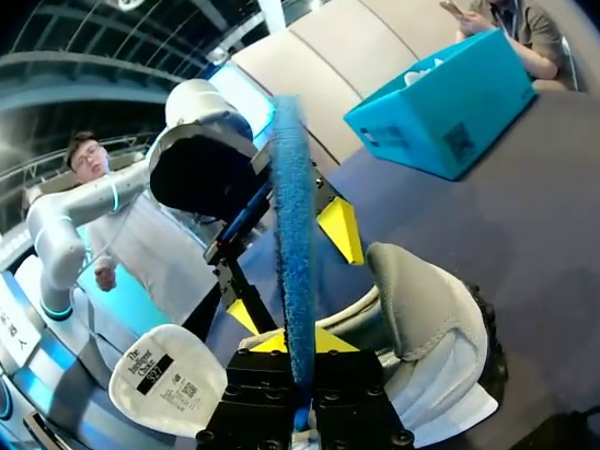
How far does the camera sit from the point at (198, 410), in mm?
113 mm or so.
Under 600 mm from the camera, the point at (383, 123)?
yes
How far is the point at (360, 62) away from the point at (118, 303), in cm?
Roughly 336.8 cm.
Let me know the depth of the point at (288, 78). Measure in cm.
About 167.6 cm from the camera.
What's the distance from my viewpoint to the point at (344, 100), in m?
Around 1.833 m.
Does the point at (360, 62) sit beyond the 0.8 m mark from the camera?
yes
